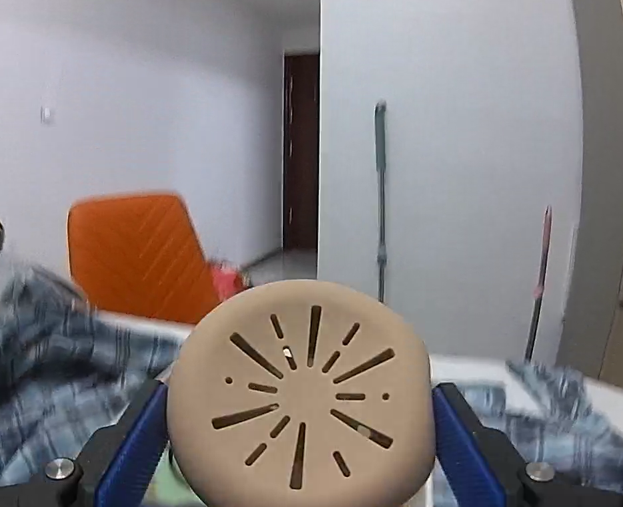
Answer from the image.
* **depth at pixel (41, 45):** 56.4 in.
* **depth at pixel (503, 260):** 52.1 in.
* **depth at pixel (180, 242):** 41.5 in.
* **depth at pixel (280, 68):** 159.7 in.
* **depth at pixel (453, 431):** 3.7 in.
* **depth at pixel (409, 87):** 52.0 in.
